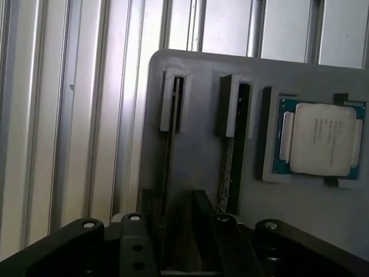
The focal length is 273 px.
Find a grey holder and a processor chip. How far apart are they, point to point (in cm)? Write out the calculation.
Grey holder: pixel (208, 70), depth ≈ 17.1 cm
Processor chip: pixel (318, 139), depth ≈ 16.0 cm
Offset across the image ≈ 7.6 cm
Depth offset = 17.1 − 16.0 = 1.1 cm
Straight-line distance = √(offset across the image² + depth offset²) = √(7.6² + 1.1²) = 7.7 cm
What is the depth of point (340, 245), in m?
0.175
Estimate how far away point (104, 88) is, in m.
0.180
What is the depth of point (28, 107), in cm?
17.9
